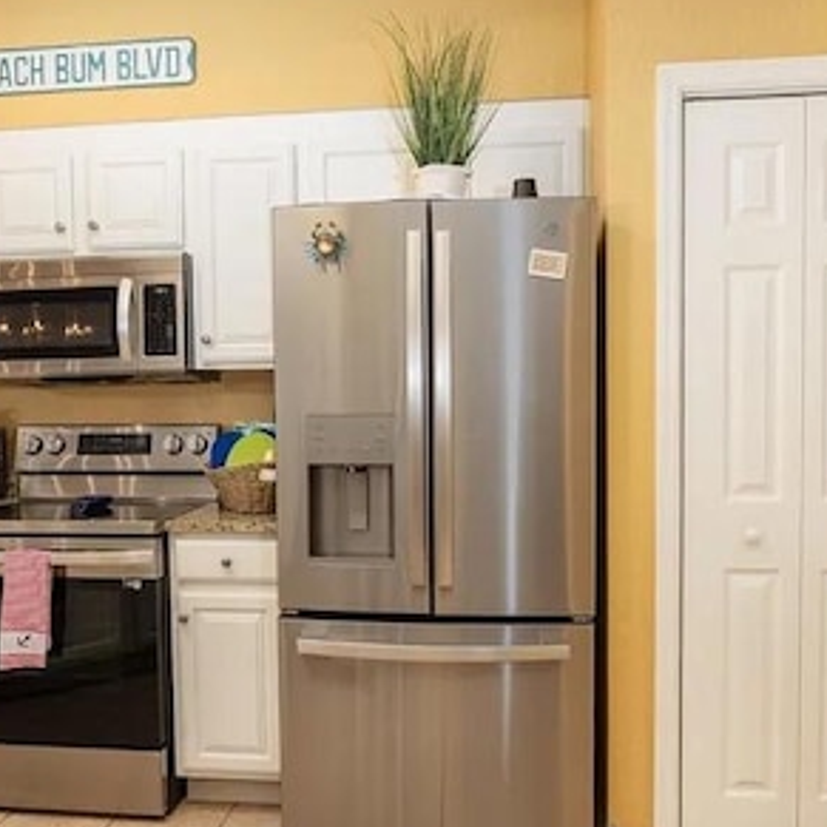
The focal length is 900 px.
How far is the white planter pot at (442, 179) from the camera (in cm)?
240.4
